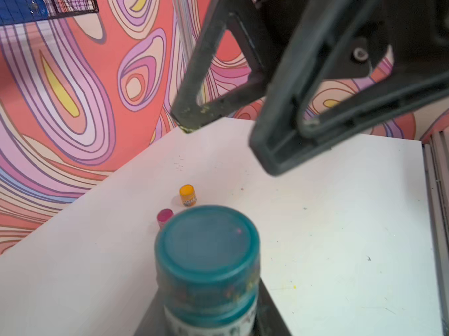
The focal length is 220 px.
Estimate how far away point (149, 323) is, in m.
0.070
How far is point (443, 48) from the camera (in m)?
0.071
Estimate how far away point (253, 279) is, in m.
0.063
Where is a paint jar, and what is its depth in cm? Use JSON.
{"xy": [207, 243], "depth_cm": 6.9}
